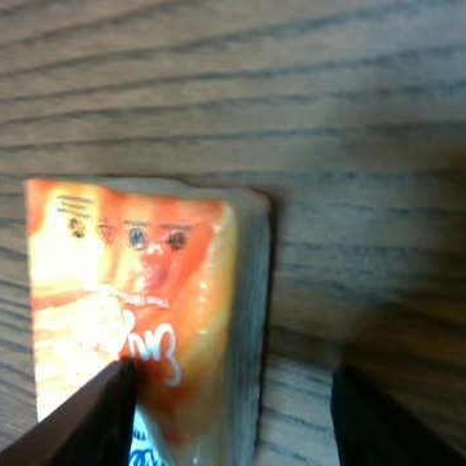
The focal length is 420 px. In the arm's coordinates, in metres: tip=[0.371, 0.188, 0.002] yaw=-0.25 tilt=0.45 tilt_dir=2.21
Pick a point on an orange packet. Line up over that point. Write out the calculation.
Orange packet: at (148, 246)
Going straight down, the gripper lands at: (237, 385)
Offset right in the image ≈ -0.012 m
Offset up in the image ≈ 0.034 m
Image right, in the arm's axes = (cos(yaw), sin(yaw)) = (cos(-0.25), sin(-0.25)) = (0.969, -0.247)
Image up, in the arm's axes = (-sin(yaw), cos(yaw)) = (0.247, 0.969)
Move = offset right × image right + offset up × image up = -0.012 × (0.969, -0.247) + 0.034 × (0.247, 0.969) = (-0.003, 0.036) m
Target = tip + move = (0.371, 0.188) + (-0.003, 0.036) = (0.368, 0.224) m
Length of the move = √((-0.003)² + 0.036²) = 0.036 m
Already lined up (within 0.02 m)? 0.036 ≥ 0.02, so no
